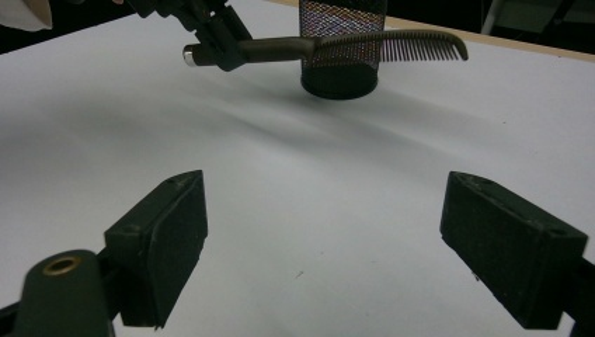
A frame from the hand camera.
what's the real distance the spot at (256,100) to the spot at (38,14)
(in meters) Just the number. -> 0.178
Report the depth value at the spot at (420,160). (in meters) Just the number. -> 0.239
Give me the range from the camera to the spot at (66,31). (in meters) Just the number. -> 1.033
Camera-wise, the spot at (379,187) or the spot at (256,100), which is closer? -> spot at (379,187)
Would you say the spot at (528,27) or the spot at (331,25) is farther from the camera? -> spot at (528,27)
